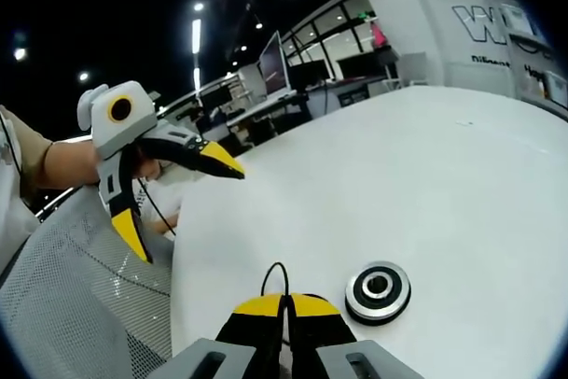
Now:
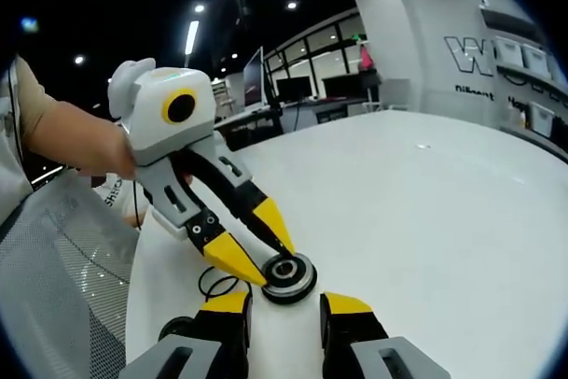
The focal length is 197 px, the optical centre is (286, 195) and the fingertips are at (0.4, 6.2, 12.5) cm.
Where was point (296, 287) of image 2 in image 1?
[391, 309]
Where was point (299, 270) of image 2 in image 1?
[395, 286]
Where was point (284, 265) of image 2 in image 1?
[376, 279]
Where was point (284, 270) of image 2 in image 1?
[375, 286]
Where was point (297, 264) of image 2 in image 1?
[391, 278]
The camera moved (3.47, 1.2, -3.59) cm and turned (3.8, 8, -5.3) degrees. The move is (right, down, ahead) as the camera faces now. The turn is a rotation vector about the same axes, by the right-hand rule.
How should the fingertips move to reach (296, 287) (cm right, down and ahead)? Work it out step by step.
Same point in image 1: (391, 309)
Lens distortion: too large to triangulate
Depth by eye ≈ 12.6 cm
Right of the camera ≈ 0.7 cm
Down from the camera ≈ 6.4 cm
Offset = (right, down, depth) - fingertips = (0.7, 6.4, 12.6) - (0.4, 6.2, 12.5) = (0.3, 0.2, 0.1) cm
If I closed now, would that point be between the fingertips? yes
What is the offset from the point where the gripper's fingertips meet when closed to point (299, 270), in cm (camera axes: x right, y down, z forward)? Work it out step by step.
Same point in image 1: (395, 286)
Lens distortion: too large to triangulate
Depth by eye ≈ 13.6 cm
Right of the camera ≈ 1.0 cm
Down from the camera ≈ 5.5 cm
Offset = (right, down, depth) - fingertips = (1.0, 5.5, 13.6) - (0.4, 6.2, 12.5) = (0.6, -0.7, 1.1) cm
If I closed now, would that point be between the fingertips? maybe
